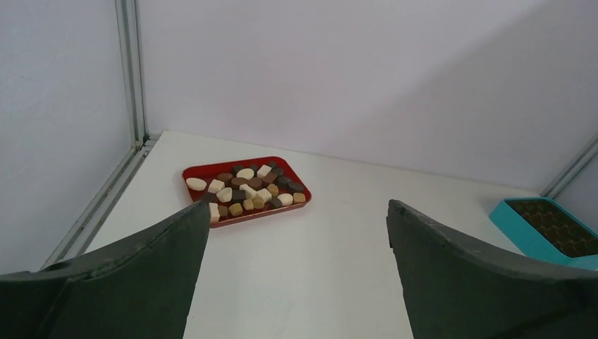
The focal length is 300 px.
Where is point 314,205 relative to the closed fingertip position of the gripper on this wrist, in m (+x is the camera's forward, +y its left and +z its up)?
(0.500, -0.031, -0.056)

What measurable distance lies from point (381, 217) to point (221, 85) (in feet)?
1.530

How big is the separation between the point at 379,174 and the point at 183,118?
1.687 ft

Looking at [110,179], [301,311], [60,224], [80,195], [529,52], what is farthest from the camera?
[529,52]

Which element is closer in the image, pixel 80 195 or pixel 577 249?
pixel 80 195

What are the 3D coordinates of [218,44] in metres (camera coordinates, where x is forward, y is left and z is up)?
(0.636, 0.172, 0.267)

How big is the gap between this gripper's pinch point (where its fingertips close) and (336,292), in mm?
391

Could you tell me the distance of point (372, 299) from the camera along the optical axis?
0.496 meters

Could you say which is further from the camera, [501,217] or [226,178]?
[501,217]

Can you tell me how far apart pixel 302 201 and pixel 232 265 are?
204 mm

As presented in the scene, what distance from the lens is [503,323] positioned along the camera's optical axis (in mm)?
65

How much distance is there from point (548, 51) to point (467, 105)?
19.5 centimetres

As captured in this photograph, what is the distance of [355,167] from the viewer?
2.631 feet

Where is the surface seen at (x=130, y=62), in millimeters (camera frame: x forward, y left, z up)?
(629, 356, 226)

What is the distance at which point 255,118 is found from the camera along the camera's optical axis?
740 millimetres

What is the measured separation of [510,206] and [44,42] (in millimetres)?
930

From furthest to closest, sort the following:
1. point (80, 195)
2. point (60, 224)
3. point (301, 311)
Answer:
point (80, 195), point (60, 224), point (301, 311)

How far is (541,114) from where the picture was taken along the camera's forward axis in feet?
2.525

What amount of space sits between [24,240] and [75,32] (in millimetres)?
312

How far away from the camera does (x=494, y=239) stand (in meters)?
0.692

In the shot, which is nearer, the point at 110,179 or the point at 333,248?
the point at 333,248

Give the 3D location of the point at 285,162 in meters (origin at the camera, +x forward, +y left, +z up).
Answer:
(0.723, 0.036, 0.019)

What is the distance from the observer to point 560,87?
729 mm

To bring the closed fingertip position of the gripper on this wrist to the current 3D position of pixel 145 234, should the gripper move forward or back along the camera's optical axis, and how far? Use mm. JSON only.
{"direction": "back", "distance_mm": 50}

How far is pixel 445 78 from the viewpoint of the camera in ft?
2.308

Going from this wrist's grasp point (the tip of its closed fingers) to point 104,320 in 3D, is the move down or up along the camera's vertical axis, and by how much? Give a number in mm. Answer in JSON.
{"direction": "down", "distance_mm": 17}

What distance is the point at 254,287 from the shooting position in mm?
467
